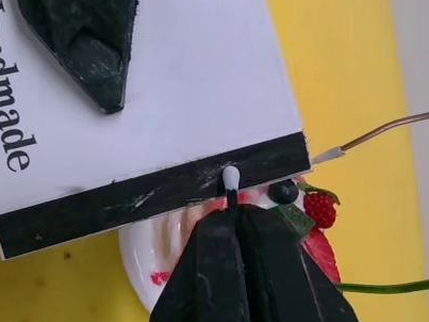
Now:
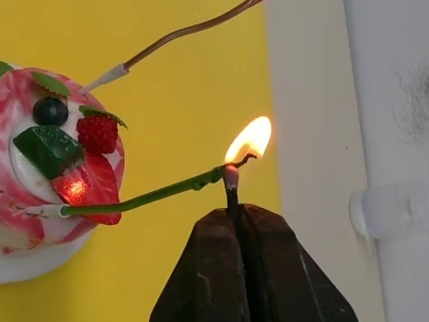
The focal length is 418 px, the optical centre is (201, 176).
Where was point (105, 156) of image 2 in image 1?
[324, 231]
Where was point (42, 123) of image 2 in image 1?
[279, 201]
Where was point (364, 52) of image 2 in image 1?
out of view
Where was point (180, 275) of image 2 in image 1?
on the gripper
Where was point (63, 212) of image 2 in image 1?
hidden
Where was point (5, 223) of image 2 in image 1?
hidden
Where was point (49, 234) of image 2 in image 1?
hidden
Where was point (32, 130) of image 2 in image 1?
[278, 211]
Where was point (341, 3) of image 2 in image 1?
out of view
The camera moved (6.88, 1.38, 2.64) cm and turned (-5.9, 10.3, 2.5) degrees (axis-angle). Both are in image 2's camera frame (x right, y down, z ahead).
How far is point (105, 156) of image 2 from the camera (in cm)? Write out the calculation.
Same point in image 1: (324, 231)
Lens distortion: small
With the camera's turn undone = (324, 231) rotated by (5.9, -10.3, -2.5) degrees = (246, 183)
Shift in x = 246 - 105 = 141 px
Pixels from centre = 246 - 201 = 45 px
Depth = (focal length * move right - pixels from centre * move ahead) / shift = (418 * 6.88 - 45 * 2.64) / 141 = (2875.84 - 118.8) / 141 = 2757.04 / 141 = 19.6 cm
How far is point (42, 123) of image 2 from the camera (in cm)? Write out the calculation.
Same point in image 1: (279, 201)
Lens distortion: small
With the camera's turn undone = (279, 201) rotated by (5.9, -10.3, -2.5) degrees = (203, 156)
Shift in x = 203 - 42 = 161 px
Pixels from centre = 203 - 201 = 2 px
Depth = (focal length * move right - pixels from centre * move ahead) / shift = (418 * 6.88 - 2 * 2.64) / 161 = (2875.84 - 5.28) / 161 = 2870.56 / 161 = 17.8 cm
